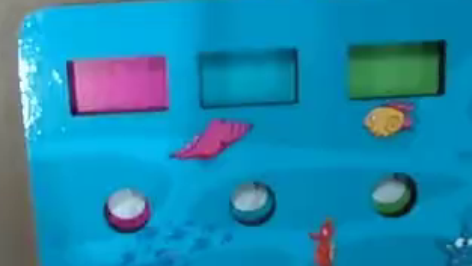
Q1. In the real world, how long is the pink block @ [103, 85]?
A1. 0.022 metres.

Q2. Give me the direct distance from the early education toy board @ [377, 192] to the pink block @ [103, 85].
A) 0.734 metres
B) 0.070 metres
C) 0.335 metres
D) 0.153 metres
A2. B) 0.070 metres

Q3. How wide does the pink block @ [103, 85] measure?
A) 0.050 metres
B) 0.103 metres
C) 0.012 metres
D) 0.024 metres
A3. C) 0.012 metres

